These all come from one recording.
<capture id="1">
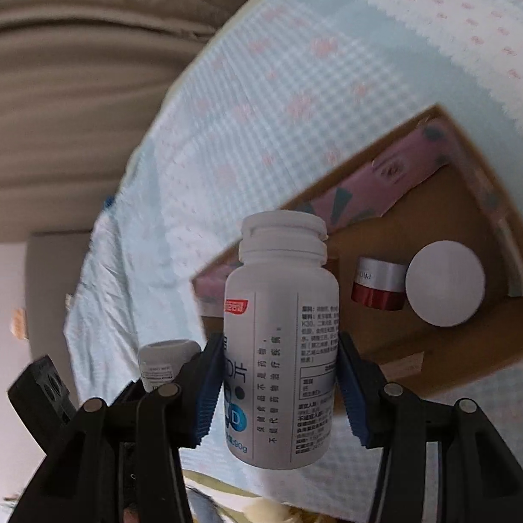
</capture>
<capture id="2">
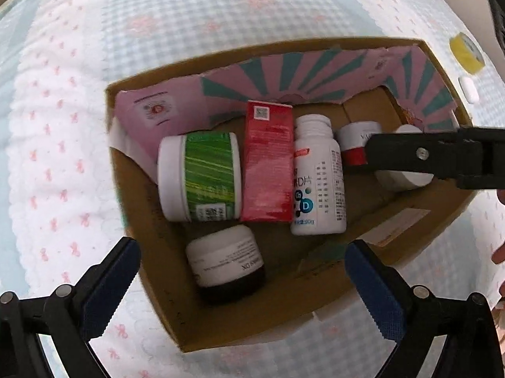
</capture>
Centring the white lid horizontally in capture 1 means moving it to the left.
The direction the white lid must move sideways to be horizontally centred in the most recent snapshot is right.
